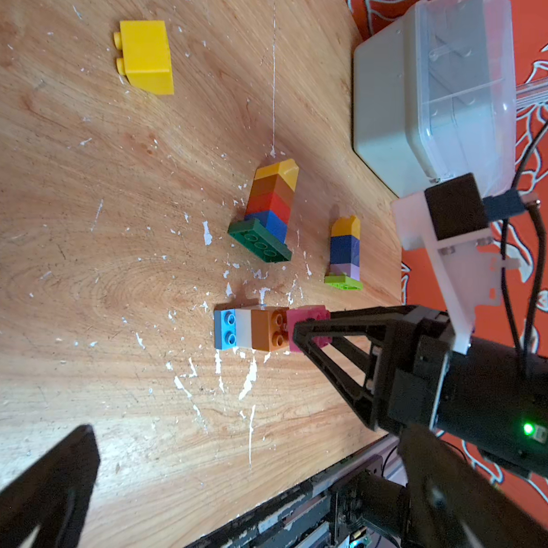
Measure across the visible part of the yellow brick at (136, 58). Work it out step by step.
Actual size ~ 3.6 cm
Edge pixels: (116, 60), (170, 55)
Apparent size = sqrt((170 - 116)**2 + (60 - 55)**2) = 54 px
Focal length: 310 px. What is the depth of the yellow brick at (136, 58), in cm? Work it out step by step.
Depth = focal length * actual size / apparent size = 310 * 3.6 / 54 = 20.7 cm
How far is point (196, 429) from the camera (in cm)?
24.8
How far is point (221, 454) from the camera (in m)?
0.267
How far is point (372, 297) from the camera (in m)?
0.576
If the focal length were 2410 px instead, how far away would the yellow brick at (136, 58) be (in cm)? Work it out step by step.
Depth = focal length * actual size / apparent size = 2410 * 3.6 / 54 = 160.7 cm
